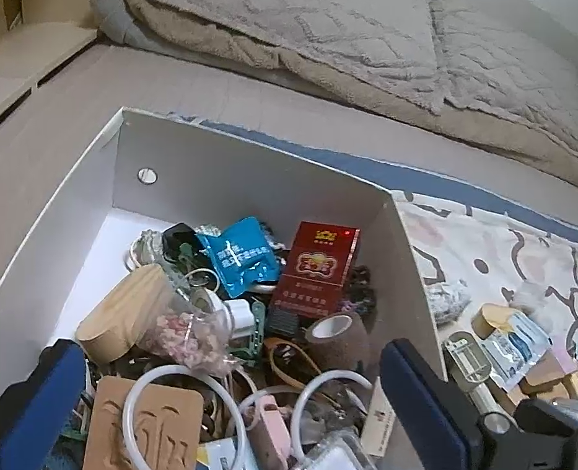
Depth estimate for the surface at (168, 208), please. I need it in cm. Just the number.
36.3
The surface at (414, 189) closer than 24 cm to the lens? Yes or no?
No.
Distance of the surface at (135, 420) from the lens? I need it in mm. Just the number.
178
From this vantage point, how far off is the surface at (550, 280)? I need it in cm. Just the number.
50.8
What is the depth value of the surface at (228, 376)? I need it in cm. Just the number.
23.4
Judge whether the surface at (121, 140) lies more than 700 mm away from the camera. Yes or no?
No.
